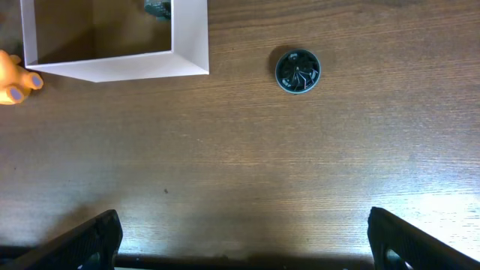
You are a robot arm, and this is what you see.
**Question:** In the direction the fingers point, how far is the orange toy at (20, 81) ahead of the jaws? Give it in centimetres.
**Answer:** 29.1 centimetres.

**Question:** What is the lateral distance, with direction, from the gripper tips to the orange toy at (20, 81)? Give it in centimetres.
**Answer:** 33.1 centimetres left.

